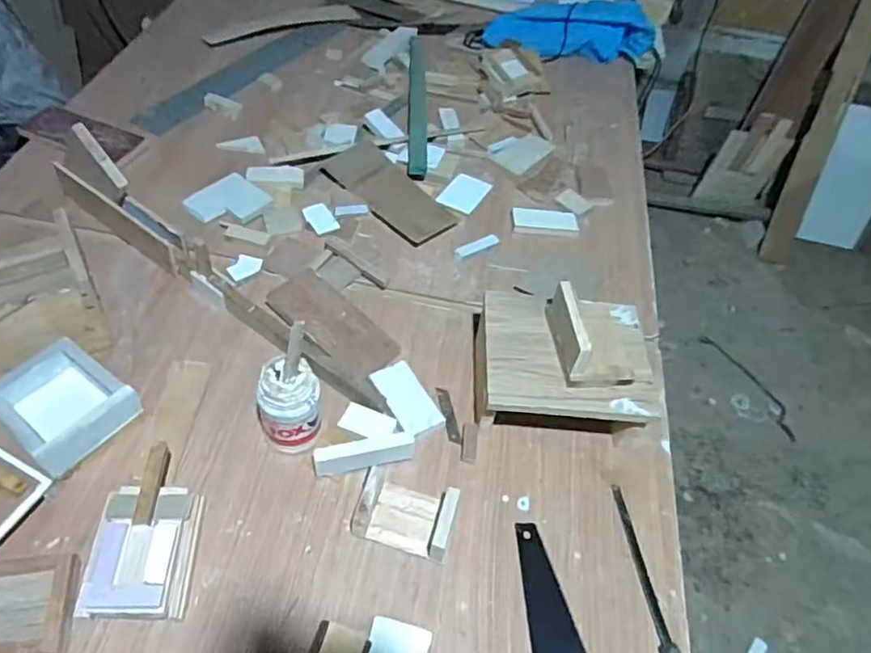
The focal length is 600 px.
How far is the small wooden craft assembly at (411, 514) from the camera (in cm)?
75.2
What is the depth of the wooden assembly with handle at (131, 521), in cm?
71.2
